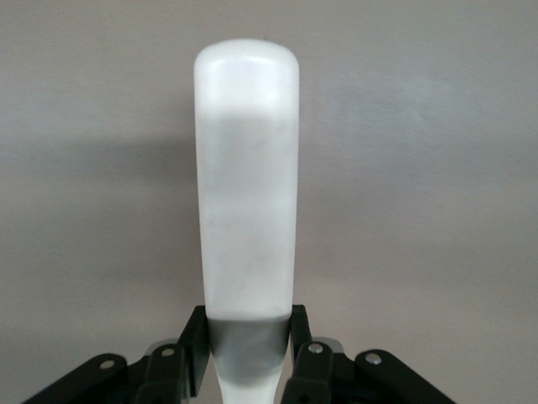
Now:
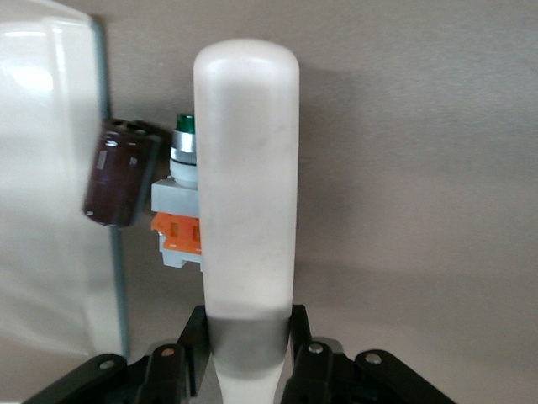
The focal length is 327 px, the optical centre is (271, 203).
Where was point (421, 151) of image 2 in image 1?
[5, 207]
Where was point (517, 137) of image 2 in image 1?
[54, 196]
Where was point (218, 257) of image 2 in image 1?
moved
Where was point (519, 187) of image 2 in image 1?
[66, 225]
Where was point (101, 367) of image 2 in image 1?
on the gripper
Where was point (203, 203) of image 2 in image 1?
moved
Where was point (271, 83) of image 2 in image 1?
moved
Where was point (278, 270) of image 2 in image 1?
moved
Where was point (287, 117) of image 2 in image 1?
moved
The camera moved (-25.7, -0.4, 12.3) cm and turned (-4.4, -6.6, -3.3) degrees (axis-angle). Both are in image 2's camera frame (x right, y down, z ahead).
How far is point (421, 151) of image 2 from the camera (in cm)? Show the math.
Same point in image 1: (5, 207)
Lens distortion: small
With the camera's turn undone = (5, 207) rotated by (4.4, 6.6, 3.3) degrees = (63, 169)
Parallax in x = 63 − 421 = -358 px
Pixels from centre = 63 − 271 = -208 px
Depth = (focal length × move right − pixels from centre × move ahead) / parallax = (327 × (-25.7) − (-208) × 12.3) / (-358) = (-8403.9 − (-2558.4)) / (-358) = -5845.5 / (-358) = 16.3 cm
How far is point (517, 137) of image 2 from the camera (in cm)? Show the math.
Same point in image 1: (54, 196)
Lens distortion: small
With the camera's turn undone = (54, 196) rotated by (4.4, 6.6, 3.3) degrees = (105, 161)
Parallax in x = 105 − 517 = -412 px
Pixels from centre = 105 − 271 = -166 px
Depth = (focal length × move right − pixels from centre × move ahead) / parallax = (327 × (-25.7) − (-166) × 12.3) / (-412) = (-8403.9 − (-2041.8)) / (-412) = -6362.1 / (-412) = 15.4 cm
